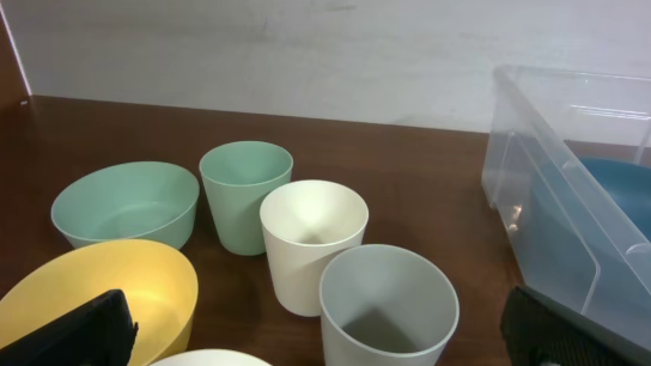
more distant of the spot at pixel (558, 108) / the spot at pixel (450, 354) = the spot at pixel (558, 108)
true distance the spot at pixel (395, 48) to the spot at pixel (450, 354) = 423 millimeters
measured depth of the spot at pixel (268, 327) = 292 millimeters
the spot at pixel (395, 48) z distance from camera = 559 millimeters
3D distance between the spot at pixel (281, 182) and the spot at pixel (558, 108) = 335 millimeters
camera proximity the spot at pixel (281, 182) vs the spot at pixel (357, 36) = the spot at pixel (281, 182)
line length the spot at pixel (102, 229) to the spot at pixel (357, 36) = 409 millimeters
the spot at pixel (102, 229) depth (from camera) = 369 millimeters
